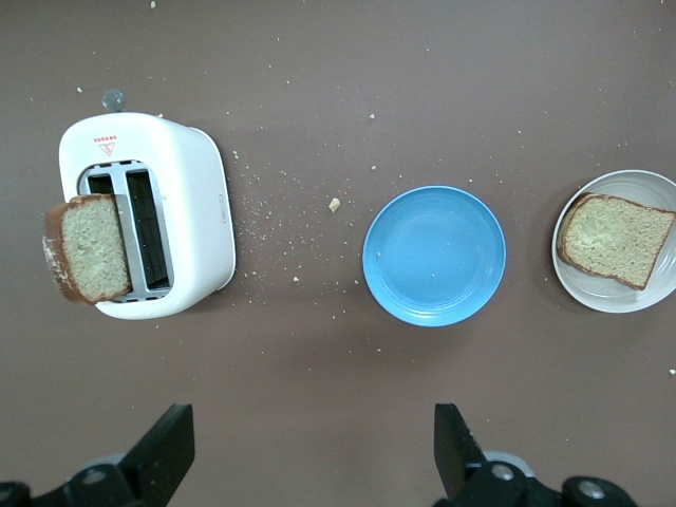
(1) Trimming one side off the image so that the toaster stays in, which side goes, the left or right?
Solution: right
(2) Would the toaster survive a crop that discards the left half of the image?
Solution: no
